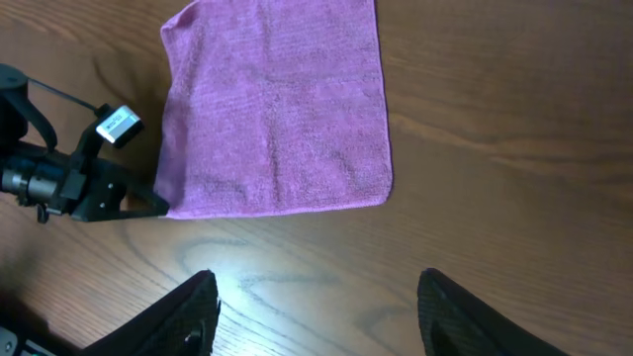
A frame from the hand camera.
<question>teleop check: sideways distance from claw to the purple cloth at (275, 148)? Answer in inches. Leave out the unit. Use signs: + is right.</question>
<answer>-1.9</answer>
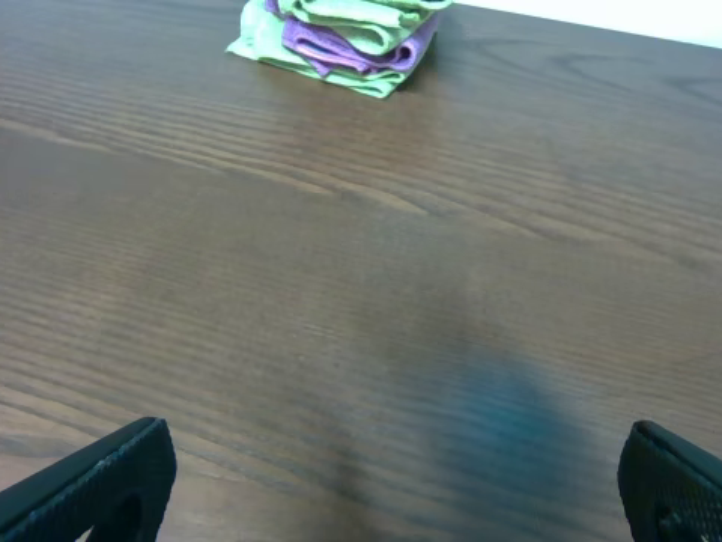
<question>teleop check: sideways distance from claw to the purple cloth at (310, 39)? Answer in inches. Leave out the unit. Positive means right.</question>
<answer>-2.5</answer>
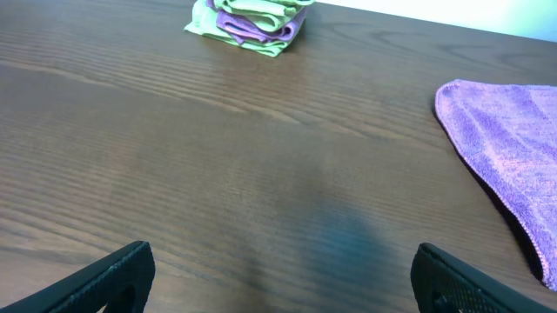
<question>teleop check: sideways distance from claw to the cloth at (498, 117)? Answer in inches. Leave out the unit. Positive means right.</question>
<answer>10.6</answer>
